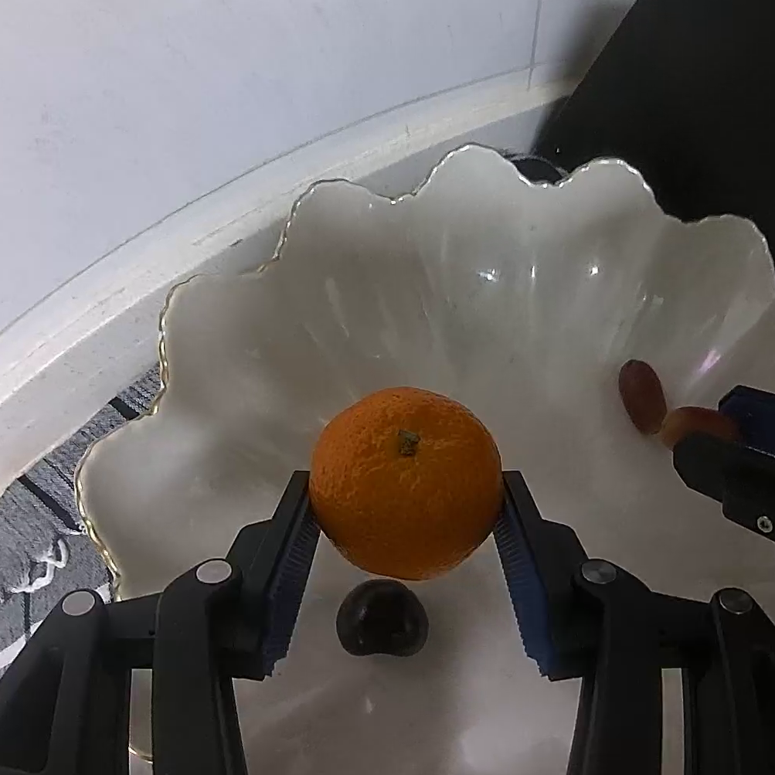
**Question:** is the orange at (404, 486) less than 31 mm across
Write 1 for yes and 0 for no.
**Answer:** 0

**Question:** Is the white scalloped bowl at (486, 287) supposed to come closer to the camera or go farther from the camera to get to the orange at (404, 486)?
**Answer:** closer

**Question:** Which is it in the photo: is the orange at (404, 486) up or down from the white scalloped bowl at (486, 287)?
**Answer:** down

